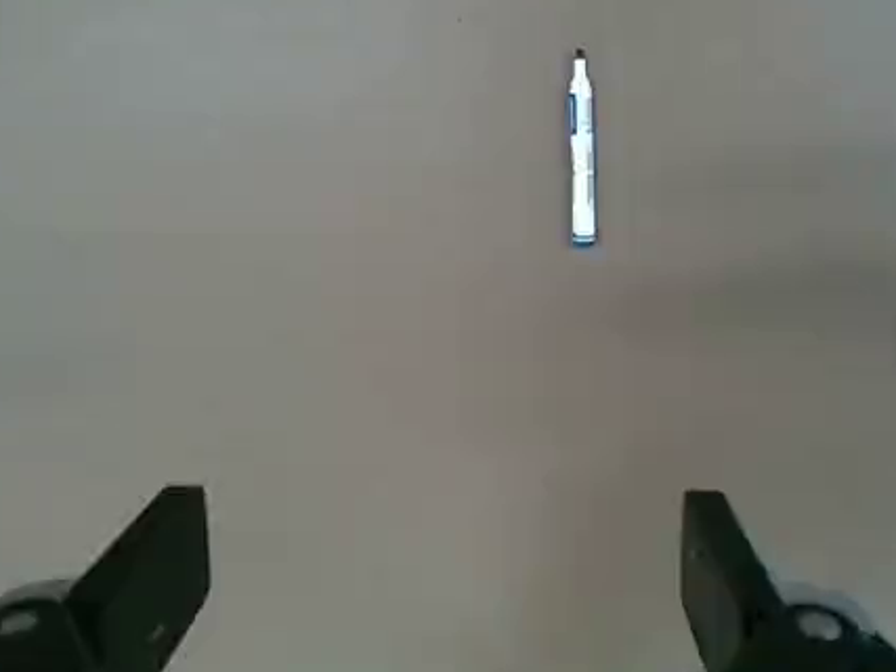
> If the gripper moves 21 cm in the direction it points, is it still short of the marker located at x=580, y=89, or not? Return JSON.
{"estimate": true}
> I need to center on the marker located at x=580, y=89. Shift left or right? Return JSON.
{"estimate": "right"}
